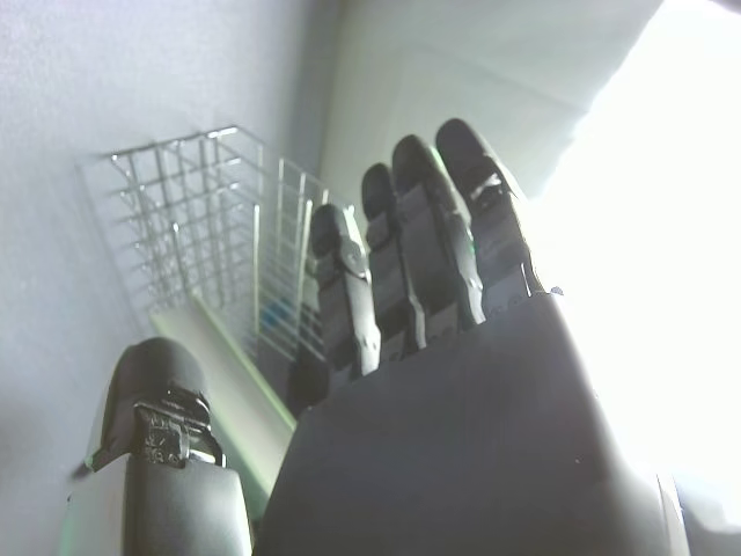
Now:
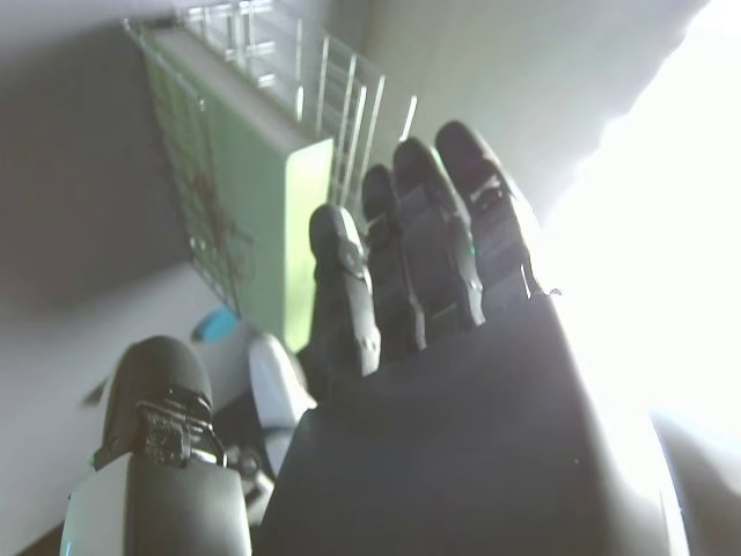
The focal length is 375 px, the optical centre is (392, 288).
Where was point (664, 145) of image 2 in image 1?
[575, 221]
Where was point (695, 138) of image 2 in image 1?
[599, 214]
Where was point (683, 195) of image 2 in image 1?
[600, 260]
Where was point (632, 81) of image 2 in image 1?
[540, 173]
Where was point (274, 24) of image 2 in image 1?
[240, 144]
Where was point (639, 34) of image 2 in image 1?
[539, 137]
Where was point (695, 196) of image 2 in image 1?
[610, 260]
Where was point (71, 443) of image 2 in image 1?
[53, 520]
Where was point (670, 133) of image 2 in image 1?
[579, 212]
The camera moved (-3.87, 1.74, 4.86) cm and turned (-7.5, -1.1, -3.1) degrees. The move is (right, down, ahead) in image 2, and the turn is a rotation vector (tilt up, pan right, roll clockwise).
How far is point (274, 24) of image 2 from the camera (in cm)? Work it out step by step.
In image 1: (240, 144)
Lens distortion: small
With the camera's turn undone = (240, 144) rotated by (7.5, 1.1, 3.1) degrees = (249, 77)
Parallax in y = 77 - 24 = 53 px
Pixels from centre = 77 - 288 = -211 px
Depth = (focal length * move down - pixels from centre * move ahead) / parallax = (375 * 1.74 - (-211) * 4.86) / 53 = (652.5 - (-1025.46)) / 53 = 1677.96 / 53 = 31.7 cm
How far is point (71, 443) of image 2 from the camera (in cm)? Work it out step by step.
In image 1: (53, 520)
Lens distortion: too large to triangulate
Depth by eye: about 46.1 cm
